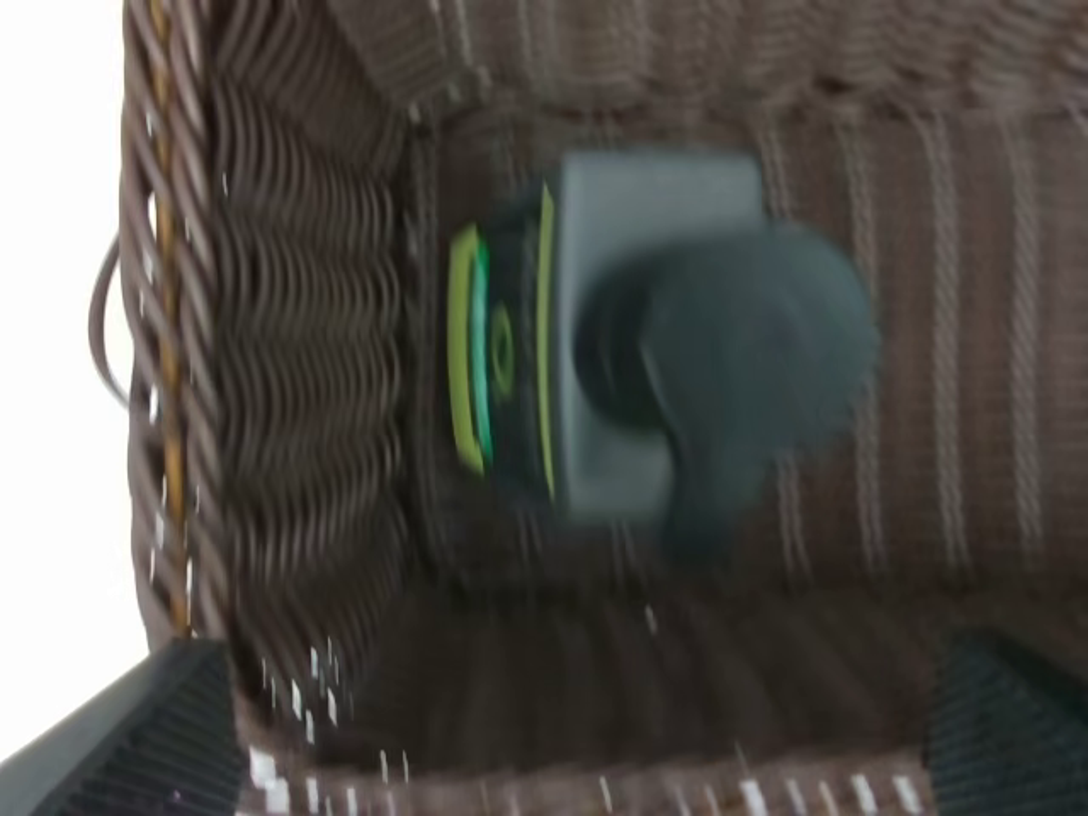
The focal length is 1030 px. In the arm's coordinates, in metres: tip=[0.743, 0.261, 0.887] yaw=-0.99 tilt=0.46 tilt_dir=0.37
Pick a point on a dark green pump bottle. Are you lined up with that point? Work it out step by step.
Dark green pump bottle: pixel (682, 385)
Where the gripper would land: (509, 552)
Error right in the image ≈ 0.015 m
Error up in the image ≈ 0.033 m
Image right, in the arm's axes = (cos(yaw), sin(yaw)) = (cos(-0.99), sin(-0.99)) = (0.549, -0.836)
Image up, in the arm's axes = (-sin(yaw), cos(yaw)) = (0.836, 0.549)
Move = error right × image right + error up × image up = 0.015 × (0.549, -0.836) + 0.033 × (0.836, 0.549) = (0.036, 0.006) m
Goal = tip + move = (0.743, 0.261) + (0.036, 0.006) = (0.779, 0.267) m
Distance to move = √(0.036² + 0.006²) = 0.036 m
Lined up (within 0.02 m)? 0.036 ≥ 0.02, so no
